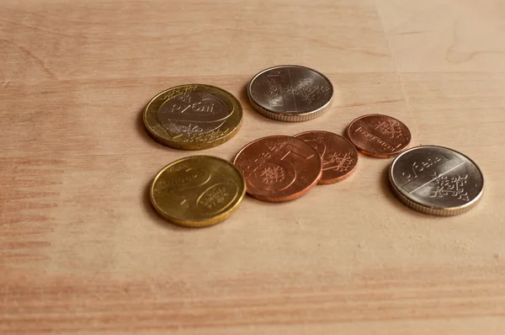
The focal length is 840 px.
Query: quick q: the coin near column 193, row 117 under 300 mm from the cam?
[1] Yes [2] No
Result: [1] Yes
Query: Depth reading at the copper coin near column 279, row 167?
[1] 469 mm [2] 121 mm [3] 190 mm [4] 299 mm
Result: [3] 190 mm
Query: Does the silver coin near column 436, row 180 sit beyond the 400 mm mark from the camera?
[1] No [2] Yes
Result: [1] No
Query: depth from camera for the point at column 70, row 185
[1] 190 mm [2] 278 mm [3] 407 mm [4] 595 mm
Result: [1] 190 mm
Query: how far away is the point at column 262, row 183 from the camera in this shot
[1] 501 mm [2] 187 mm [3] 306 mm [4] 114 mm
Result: [2] 187 mm
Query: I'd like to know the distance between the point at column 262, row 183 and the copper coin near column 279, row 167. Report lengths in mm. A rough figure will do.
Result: 6 mm
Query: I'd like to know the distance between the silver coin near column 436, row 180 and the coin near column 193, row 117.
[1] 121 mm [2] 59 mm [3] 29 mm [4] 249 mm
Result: [2] 59 mm
